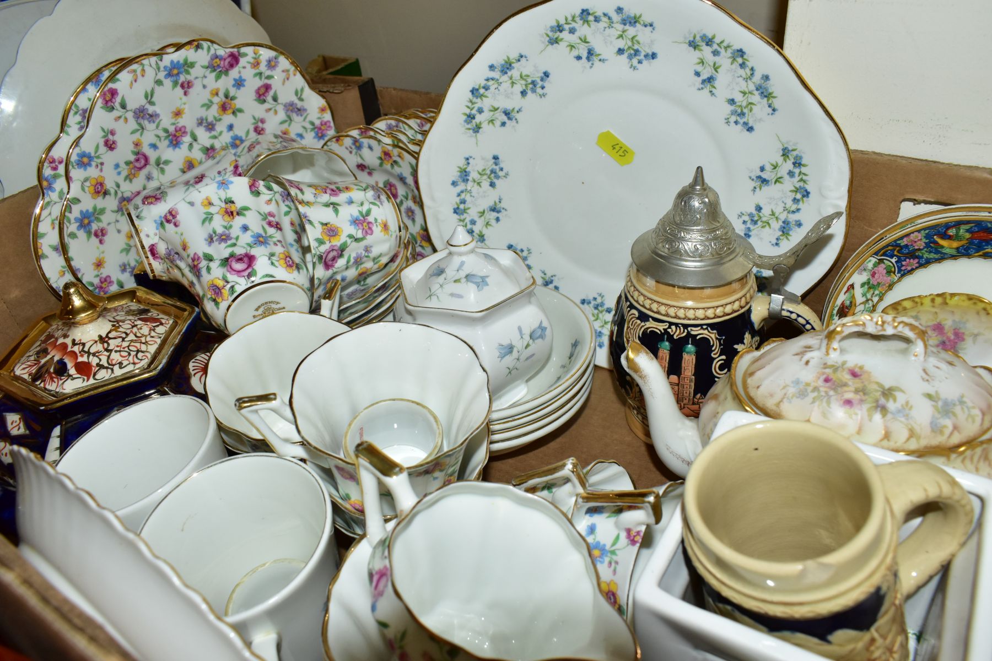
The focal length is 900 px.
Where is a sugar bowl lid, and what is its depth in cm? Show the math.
Position in the image: (465, 276)
Edge pixels: (402, 281), (529, 271)
Apparent size = √((529 − 402)² + (281 − 271)²) = 127 px
True size ≈ 6.5 cm
Distance from the camera = focal length × true size / apparent size = 900 × 6.5 / 127 = 46.1 cm
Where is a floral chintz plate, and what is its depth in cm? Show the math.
Position in the image: (173, 139)
Edge pixels: (59, 228), (284, 54)
Apparent size = √((284 − 59)² + (228 − 54)²) = 284 px
True size ≈ 16.3 cm
Distance from the camera = focal length × true size / apparent size = 900 × 16.3 / 284 = 51.7 cm
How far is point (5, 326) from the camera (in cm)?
49.0
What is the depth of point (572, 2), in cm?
46.4
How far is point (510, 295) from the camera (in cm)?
45.0
